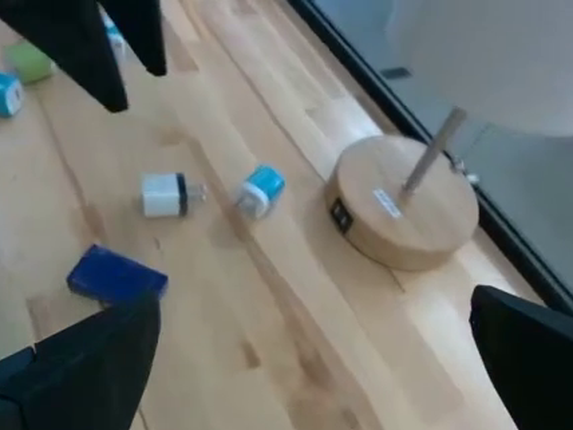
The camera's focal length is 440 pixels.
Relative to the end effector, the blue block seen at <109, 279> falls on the left.
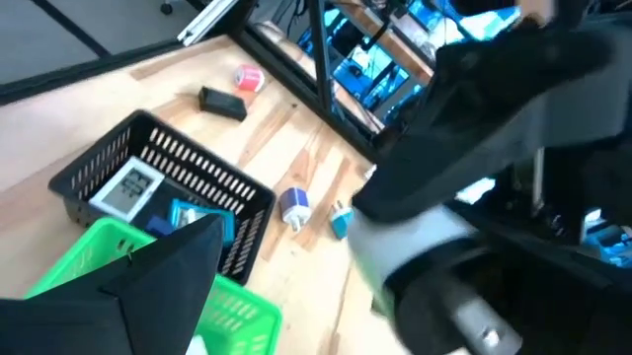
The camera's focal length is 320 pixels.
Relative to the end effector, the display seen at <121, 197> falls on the left.
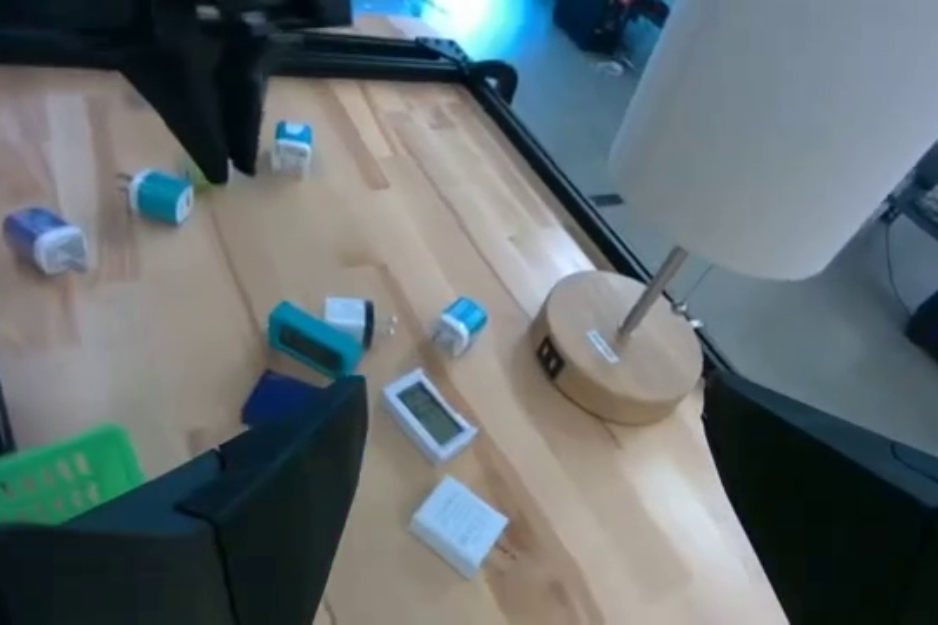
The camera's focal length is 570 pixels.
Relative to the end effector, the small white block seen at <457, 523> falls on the left.
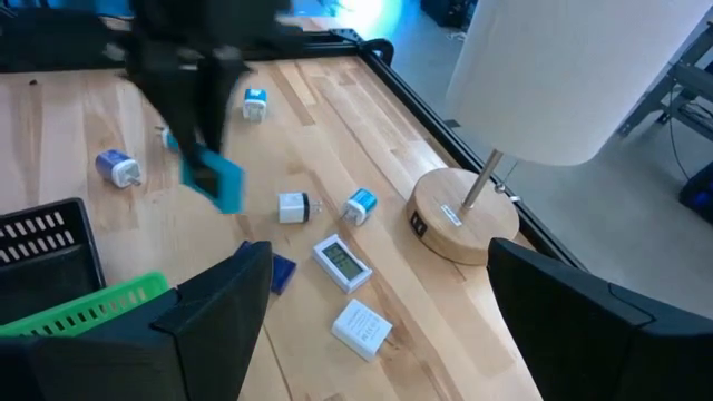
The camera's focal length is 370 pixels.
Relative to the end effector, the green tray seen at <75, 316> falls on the left.
